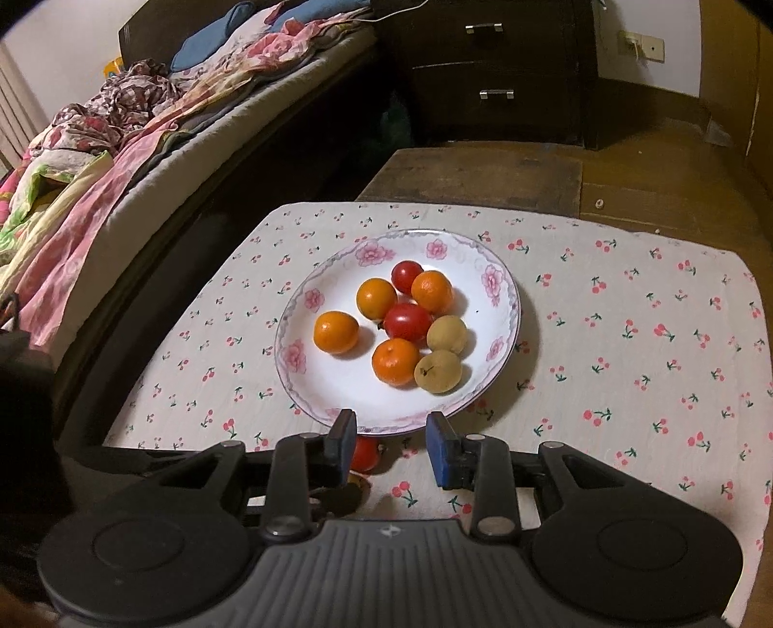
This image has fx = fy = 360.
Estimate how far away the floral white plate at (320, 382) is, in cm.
25.9
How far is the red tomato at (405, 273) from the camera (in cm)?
29.2
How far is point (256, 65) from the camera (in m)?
0.471
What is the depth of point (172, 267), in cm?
40.0
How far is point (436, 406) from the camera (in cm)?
22.6
